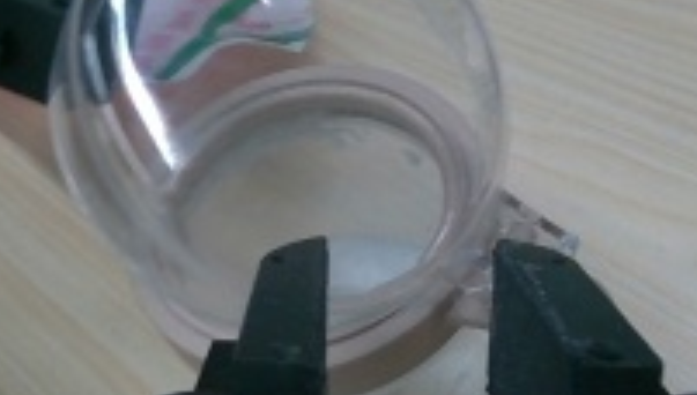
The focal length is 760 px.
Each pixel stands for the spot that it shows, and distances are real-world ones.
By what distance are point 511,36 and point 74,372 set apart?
0.210 metres

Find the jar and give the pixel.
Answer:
[306,185]

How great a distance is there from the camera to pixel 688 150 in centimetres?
26.1

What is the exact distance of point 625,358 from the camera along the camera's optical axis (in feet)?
0.237

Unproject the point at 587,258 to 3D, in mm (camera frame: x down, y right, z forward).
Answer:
(20, 78, 244)

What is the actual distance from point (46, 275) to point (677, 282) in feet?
0.728

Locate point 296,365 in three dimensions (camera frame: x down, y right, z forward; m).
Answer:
(0.016, -0.005, 0.071)

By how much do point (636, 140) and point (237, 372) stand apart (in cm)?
22.9

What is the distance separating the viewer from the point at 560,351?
0.076 m

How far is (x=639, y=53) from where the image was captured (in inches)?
11.48

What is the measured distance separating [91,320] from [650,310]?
188 mm

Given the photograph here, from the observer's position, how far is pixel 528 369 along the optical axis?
0.277 feet

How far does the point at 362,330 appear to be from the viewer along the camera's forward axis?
5.26 inches

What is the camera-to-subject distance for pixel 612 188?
258mm

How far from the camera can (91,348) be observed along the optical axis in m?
0.259
